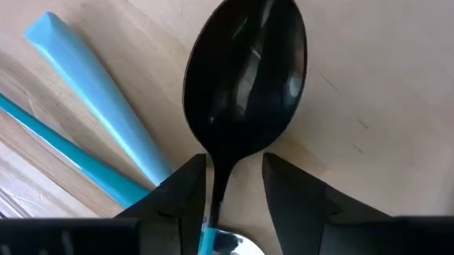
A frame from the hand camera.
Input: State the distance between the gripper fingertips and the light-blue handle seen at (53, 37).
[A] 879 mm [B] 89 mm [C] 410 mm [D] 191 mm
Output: [B]
